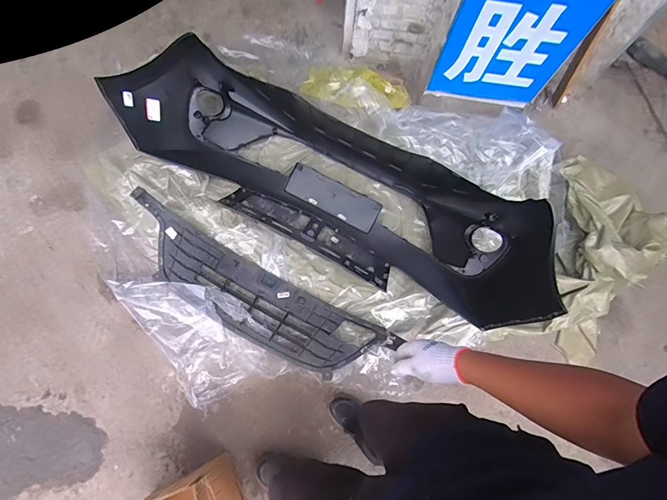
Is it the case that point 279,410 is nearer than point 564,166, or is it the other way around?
point 279,410

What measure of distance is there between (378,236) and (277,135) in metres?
0.674

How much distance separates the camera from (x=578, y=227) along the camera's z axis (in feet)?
5.162

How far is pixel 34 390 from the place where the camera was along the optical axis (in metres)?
1.248

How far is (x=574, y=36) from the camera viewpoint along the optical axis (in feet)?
4.818

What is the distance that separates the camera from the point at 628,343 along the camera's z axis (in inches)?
60.52

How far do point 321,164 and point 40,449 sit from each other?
1.534 m

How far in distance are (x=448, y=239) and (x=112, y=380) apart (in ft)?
4.738

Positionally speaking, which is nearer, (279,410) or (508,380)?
(508,380)

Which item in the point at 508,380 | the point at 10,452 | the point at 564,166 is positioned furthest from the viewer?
the point at 564,166

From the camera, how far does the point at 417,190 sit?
1633 millimetres

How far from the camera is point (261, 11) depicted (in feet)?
6.050

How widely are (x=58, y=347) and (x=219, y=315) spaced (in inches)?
22.73

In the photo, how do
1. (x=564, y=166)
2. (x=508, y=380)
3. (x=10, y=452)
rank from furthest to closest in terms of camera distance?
(x=564, y=166) → (x=10, y=452) → (x=508, y=380)

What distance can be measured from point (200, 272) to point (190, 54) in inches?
33.58

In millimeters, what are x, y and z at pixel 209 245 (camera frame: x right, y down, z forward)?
(-520, -20, 1482)

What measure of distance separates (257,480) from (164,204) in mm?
1129

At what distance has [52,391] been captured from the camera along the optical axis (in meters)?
1.258

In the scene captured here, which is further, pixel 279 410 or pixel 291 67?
pixel 291 67

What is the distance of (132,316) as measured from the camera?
136.6 cm

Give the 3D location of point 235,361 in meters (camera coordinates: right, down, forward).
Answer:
(-0.387, 0.438, 1.386)

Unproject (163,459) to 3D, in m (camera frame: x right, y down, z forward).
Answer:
(-0.606, 0.748, 1.257)

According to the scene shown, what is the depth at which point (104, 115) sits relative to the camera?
1536mm
